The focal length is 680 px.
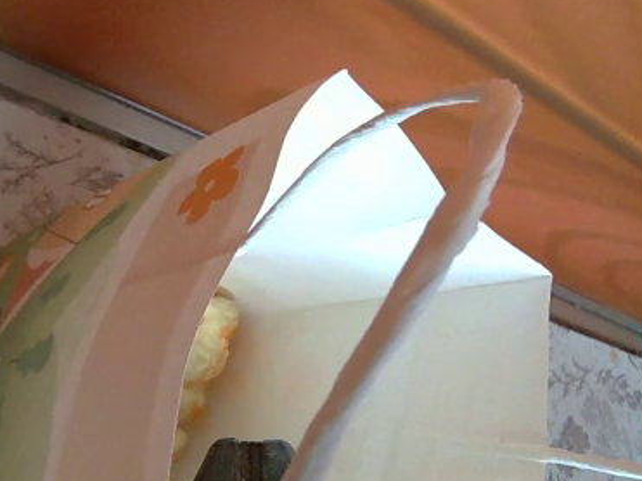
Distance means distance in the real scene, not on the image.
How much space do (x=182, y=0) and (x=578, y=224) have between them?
41.7 cm

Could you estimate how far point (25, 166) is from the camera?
0.39 m

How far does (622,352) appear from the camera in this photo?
81.6 centimetres

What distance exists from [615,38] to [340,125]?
0.885 ft

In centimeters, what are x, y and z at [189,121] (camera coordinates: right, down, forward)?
(-9.6, -8.6, 48.4)

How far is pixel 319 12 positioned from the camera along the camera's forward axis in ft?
1.24

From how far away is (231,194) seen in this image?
154mm

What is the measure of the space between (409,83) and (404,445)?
0.903ft

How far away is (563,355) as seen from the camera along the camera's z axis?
2.408 ft

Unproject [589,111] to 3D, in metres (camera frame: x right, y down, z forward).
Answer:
(0.173, -0.084, 0.463)

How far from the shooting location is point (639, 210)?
1.959 ft

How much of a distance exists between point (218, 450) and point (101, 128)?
1.258ft

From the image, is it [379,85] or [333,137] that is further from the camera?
[379,85]

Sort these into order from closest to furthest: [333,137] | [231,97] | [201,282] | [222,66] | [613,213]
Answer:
[201,282]
[333,137]
[222,66]
[231,97]
[613,213]

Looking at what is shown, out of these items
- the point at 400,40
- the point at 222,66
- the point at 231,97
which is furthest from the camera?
the point at 231,97

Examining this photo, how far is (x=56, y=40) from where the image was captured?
0.40 metres

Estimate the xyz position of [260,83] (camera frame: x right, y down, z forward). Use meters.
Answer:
(-0.040, -0.103, 0.441)

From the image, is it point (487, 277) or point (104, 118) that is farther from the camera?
point (104, 118)

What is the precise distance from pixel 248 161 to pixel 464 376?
0.353ft

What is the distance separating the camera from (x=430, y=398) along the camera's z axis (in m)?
0.22

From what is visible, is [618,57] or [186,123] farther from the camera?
[186,123]

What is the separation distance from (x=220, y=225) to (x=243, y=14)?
26.6 centimetres

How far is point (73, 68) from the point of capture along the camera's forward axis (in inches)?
16.79
